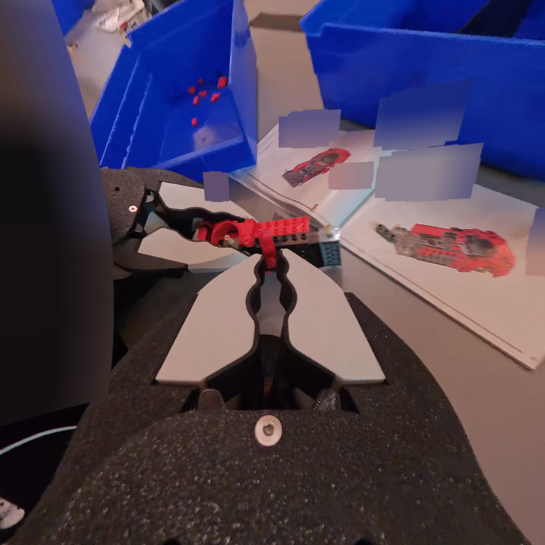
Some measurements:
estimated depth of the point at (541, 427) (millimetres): 152
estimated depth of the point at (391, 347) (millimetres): 72
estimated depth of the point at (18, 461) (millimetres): 170
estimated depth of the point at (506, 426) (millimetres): 157
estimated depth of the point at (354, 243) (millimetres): 237
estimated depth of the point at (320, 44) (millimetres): 245
